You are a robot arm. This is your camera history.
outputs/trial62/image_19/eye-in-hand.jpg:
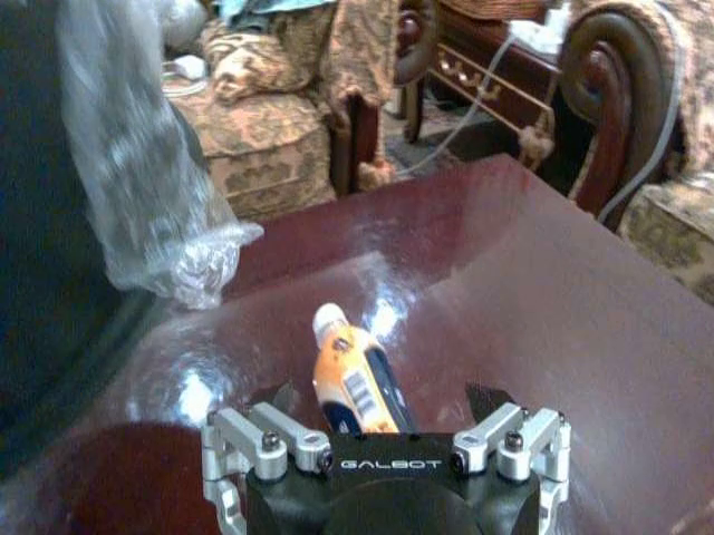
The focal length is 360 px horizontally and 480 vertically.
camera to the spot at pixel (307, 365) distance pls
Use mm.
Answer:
The depth is 350mm.
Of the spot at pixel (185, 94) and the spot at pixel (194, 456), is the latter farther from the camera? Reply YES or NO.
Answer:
NO
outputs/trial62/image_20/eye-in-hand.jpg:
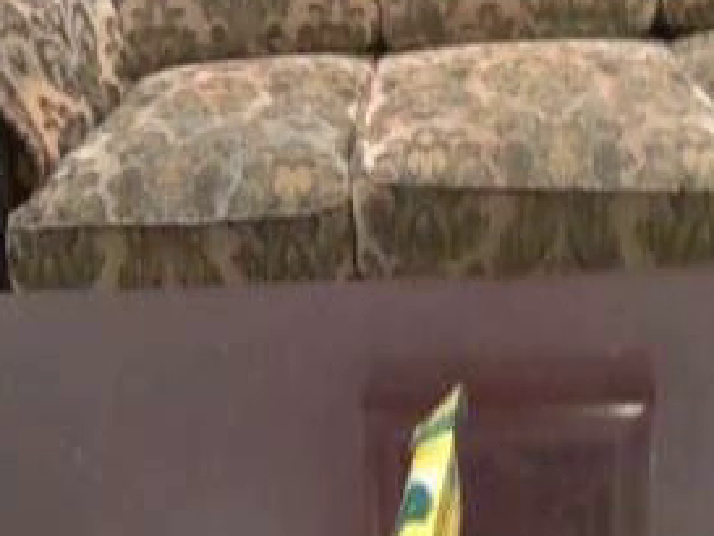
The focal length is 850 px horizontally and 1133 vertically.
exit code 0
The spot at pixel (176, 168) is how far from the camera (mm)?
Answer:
Its depth is about 1288mm.
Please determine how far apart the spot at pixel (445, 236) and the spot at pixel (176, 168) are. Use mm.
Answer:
It comes to 416mm.
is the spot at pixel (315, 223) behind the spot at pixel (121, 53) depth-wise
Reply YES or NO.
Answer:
NO
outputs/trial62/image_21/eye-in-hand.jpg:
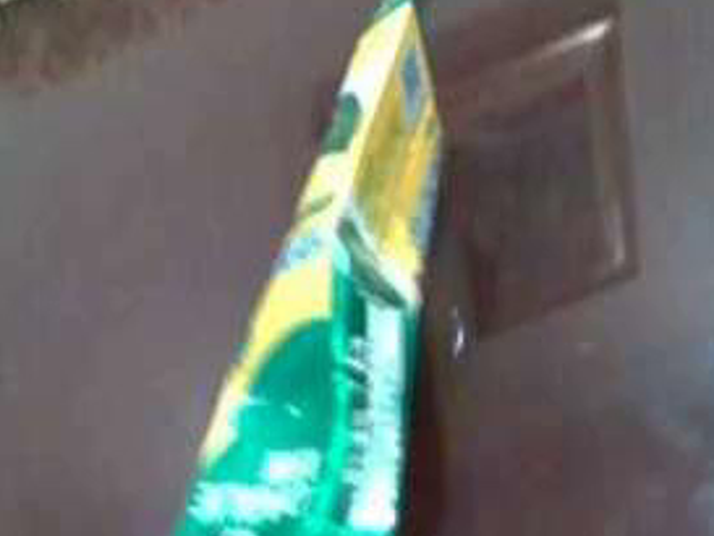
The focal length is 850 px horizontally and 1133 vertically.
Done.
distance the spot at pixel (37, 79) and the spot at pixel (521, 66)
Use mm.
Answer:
About 343mm apart.
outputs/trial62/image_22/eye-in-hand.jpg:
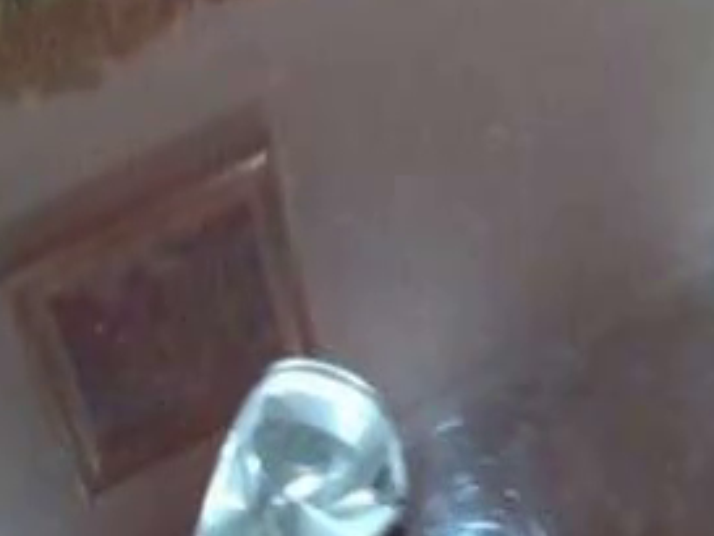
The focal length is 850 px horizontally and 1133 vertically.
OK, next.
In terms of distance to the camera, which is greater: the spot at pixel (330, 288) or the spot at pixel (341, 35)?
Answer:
The spot at pixel (341, 35) is further.
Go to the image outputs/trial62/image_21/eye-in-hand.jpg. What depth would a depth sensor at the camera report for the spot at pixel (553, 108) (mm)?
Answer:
I'd say 376mm.
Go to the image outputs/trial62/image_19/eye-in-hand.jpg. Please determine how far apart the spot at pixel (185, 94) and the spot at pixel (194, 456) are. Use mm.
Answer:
Roughly 777mm.
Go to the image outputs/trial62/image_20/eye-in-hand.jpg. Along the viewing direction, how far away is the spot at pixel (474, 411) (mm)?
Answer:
Looks like 658mm.
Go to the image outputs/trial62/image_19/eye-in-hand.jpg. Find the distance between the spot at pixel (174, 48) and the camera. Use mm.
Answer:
1019mm from the camera.
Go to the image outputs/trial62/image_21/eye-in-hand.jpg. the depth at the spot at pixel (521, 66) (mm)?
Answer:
Roughly 404mm.
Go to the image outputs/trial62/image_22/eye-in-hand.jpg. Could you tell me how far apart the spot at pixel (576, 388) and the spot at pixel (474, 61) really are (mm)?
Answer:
They're about 236mm apart.
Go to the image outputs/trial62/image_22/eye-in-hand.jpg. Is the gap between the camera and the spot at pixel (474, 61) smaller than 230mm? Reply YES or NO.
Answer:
NO
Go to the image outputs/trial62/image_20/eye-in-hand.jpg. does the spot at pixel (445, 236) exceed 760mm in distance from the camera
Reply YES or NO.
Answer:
YES
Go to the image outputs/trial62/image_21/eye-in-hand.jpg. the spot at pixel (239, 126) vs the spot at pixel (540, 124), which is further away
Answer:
The spot at pixel (239, 126) is farther.
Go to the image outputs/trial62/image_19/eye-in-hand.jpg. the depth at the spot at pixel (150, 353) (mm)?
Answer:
Around 341mm.
